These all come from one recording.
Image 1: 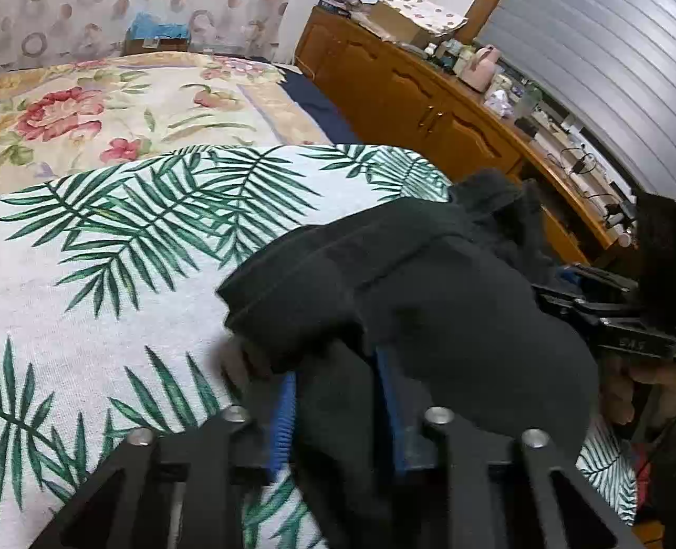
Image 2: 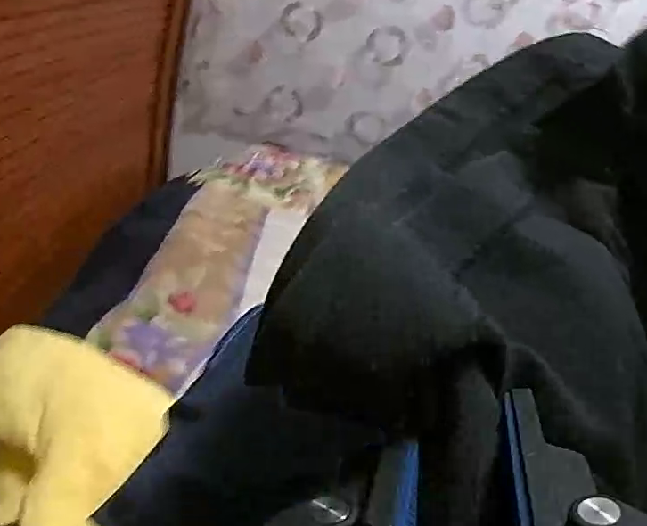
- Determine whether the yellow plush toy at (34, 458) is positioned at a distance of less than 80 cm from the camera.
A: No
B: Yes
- B
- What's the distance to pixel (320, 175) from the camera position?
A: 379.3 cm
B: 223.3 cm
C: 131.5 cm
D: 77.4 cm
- C
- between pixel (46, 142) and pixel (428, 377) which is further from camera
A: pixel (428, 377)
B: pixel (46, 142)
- B
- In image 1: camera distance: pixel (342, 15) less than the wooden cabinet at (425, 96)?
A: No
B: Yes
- A
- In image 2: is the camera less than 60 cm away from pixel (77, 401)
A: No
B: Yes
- B
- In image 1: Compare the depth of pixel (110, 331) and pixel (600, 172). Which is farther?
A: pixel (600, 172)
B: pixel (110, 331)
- A
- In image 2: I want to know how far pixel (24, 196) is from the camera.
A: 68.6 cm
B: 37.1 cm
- A
